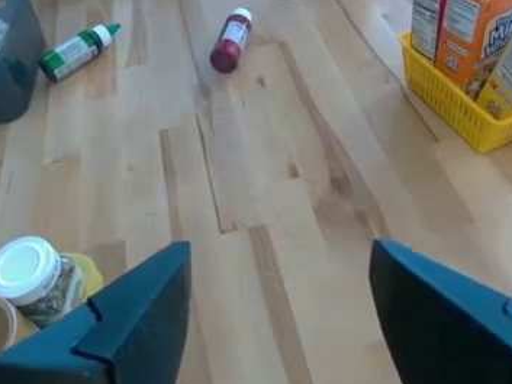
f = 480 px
How far is the yellow basket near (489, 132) from the end effector fingertips?
My estimate: 38.2 centimeters.
